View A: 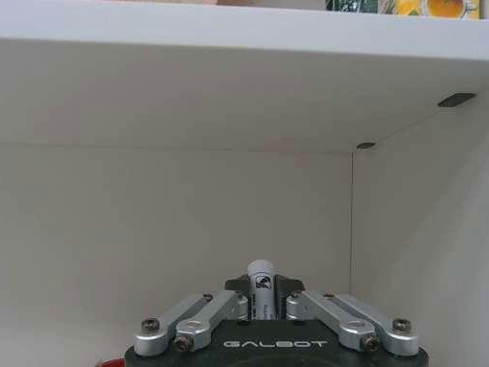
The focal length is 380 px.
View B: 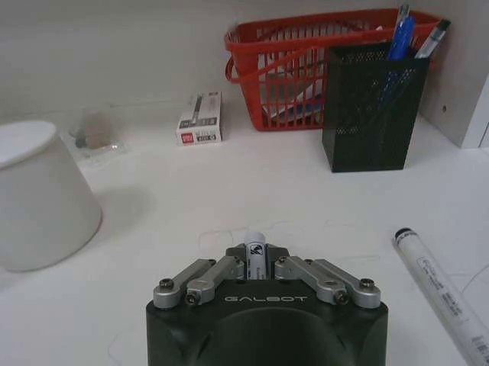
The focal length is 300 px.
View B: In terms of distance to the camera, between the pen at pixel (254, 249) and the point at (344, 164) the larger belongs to the point at (344, 164).
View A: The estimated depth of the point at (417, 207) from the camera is 25.6 cm.
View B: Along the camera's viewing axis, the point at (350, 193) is 28.0 cm out.
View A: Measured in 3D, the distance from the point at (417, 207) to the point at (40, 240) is 34.8 cm.
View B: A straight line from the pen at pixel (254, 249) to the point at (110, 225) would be 15.3 cm long.
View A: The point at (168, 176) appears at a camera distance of 38.6 cm.
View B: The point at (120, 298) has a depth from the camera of 21.3 cm.
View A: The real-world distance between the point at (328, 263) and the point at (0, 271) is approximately 33.3 cm.
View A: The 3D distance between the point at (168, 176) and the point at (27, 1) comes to 24.4 cm.
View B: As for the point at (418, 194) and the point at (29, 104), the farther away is the point at (29, 104).
